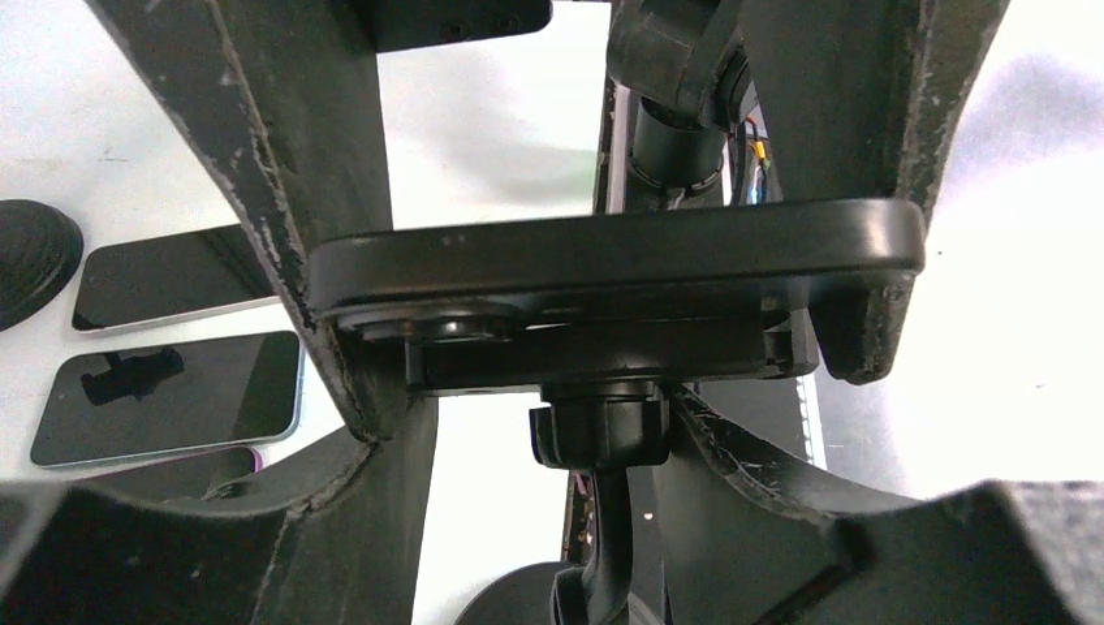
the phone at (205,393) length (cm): 14.8
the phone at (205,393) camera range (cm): 33.1
